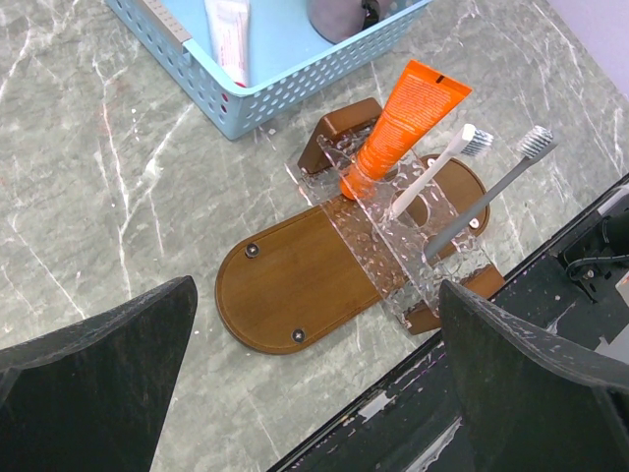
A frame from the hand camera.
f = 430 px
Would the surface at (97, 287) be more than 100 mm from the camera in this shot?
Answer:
Yes
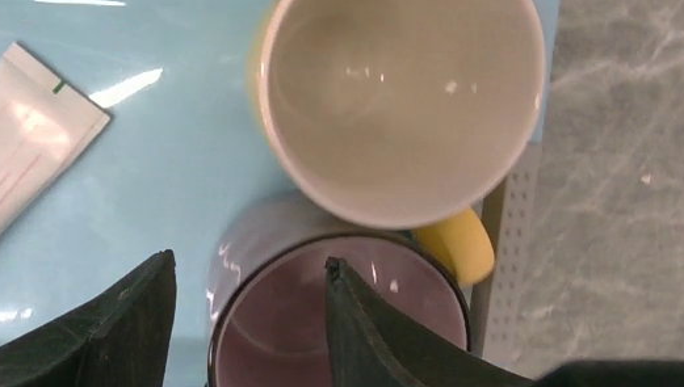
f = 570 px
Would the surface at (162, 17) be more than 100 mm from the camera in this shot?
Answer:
Yes
